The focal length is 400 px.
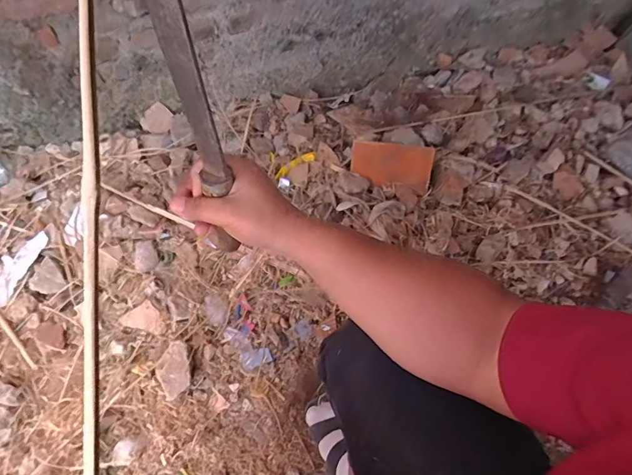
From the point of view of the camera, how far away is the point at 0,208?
1.032 metres

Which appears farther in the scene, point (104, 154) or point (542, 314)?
point (104, 154)

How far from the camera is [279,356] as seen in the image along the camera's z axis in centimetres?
84.7

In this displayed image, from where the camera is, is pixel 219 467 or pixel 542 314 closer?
pixel 542 314

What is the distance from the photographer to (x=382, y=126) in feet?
3.635

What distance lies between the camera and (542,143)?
1121 millimetres

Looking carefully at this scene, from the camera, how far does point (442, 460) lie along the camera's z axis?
0.389 metres

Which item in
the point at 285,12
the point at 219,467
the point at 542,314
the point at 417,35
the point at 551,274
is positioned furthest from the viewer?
the point at 417,35

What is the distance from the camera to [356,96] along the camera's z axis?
4.063 ft

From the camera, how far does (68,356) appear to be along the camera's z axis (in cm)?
83.4

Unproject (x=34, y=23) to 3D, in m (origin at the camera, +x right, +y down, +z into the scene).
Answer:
(-0.657, -0.498, 0.938)

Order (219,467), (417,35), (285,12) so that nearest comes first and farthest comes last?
(219,467) → (285,12) → (417,35)

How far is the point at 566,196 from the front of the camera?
1.026 metres

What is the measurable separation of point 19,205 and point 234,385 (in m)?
0.750

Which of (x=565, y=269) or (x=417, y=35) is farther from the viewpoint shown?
(x=417, y=35)

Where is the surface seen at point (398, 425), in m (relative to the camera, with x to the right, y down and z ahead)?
(0.086, 0.197, 0.421)

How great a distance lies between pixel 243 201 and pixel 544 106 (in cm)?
117.2

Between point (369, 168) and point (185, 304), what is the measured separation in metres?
0.544

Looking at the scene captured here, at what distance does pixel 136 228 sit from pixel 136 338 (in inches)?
10.85

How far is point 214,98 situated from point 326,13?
0.388 metres

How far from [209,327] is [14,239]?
0.577 m

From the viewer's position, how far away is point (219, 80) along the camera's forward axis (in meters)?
1.156

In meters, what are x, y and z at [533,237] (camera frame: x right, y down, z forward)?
(0.532, 0.001, 0.985)
